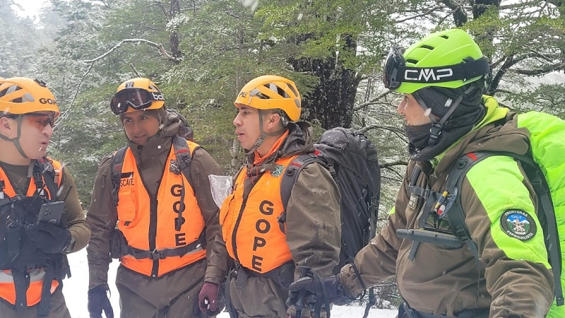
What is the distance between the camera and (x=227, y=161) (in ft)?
36.7

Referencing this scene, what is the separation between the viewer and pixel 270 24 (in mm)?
8469

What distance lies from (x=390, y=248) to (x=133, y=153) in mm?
2318

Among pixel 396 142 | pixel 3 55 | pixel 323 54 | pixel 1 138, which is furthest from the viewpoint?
pixel 3 55

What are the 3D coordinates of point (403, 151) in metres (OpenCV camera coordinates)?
(3.71, -0.23, 12.05)

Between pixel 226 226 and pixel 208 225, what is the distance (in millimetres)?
444

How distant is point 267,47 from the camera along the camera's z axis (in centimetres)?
1061

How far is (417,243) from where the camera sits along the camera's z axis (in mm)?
2068

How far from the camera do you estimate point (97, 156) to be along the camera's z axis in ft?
56.6

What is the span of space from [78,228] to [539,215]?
331 cm

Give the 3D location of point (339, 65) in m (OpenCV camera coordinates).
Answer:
(1.51, -2.49, 10.45)

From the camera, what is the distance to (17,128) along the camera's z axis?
10.3 ft

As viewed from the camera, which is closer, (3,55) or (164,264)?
(164,264)

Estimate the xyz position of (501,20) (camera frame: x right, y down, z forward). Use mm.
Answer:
(3245, -2060, 5844)

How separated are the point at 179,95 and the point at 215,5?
8.24 ft

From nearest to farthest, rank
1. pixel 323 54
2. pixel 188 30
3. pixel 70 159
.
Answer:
pixel 323 54 < pixel 188 30 < pixel 70 159

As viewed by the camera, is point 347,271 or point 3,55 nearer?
point 347,271

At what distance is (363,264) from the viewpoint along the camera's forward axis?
258cm

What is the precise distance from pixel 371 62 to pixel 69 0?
70.6 ft

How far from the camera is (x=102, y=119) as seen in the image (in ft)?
49.8

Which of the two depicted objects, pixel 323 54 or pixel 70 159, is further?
pixel 70 159

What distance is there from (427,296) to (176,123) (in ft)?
8.47

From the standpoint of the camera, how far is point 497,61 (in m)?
7.39
